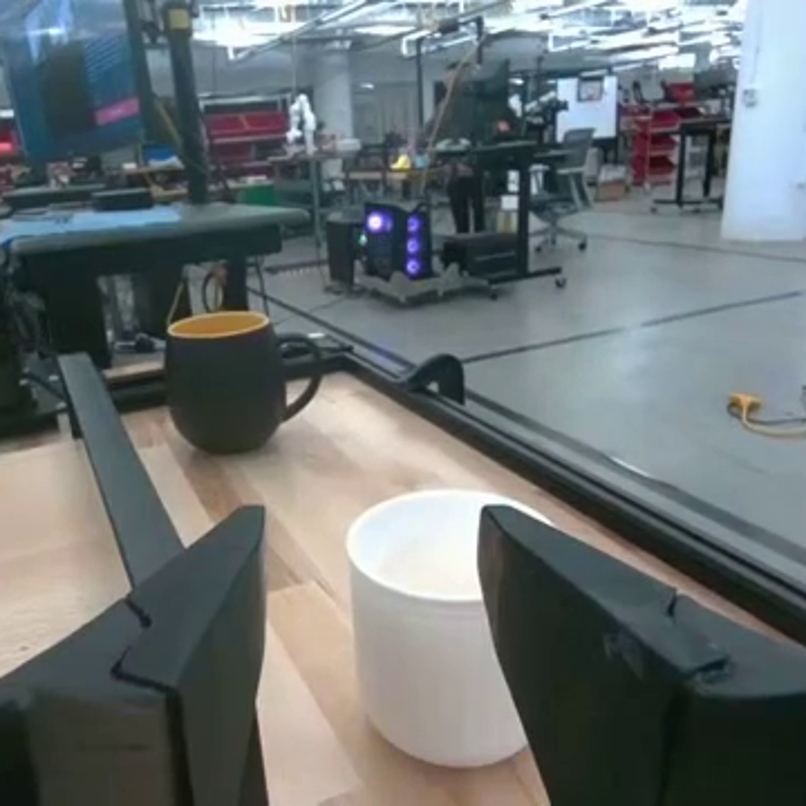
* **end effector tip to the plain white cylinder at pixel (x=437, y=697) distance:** 0.208 m
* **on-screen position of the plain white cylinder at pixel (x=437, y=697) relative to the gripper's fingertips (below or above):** below
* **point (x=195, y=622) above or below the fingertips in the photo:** below
